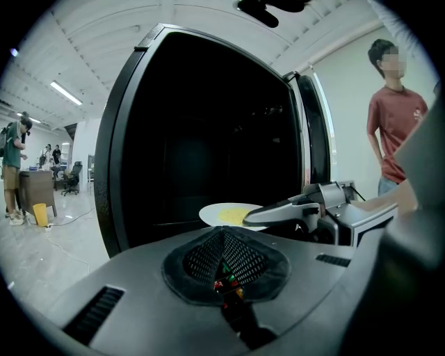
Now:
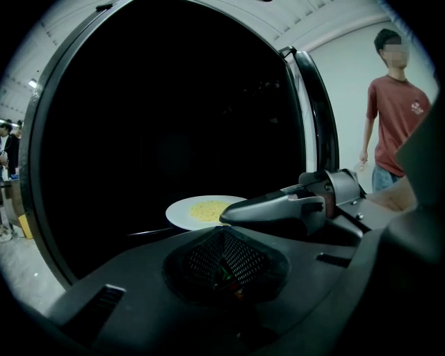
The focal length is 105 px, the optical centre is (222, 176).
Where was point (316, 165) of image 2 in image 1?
[309, 178]
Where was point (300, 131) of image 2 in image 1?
[297, 149]
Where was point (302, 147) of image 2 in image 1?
[299, 162]
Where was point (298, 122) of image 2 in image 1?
[296, 141]
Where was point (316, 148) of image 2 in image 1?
[310, 163]
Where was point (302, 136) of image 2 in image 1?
[298, 153]
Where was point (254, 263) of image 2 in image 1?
on the gripper
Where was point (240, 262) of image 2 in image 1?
on the gripper
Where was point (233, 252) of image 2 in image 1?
on the gripper
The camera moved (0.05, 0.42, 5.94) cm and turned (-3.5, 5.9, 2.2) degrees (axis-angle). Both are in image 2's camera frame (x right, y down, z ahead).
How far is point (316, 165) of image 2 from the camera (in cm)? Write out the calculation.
Match in image 1: (309, 178)
Lens distortion: too large to triangulate
Depth: about 16.8 cm
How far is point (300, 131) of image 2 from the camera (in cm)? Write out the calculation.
Match in image 1: (297, 149)
Lens distortion: too large to triangulate
Depth: about 17.1 cm
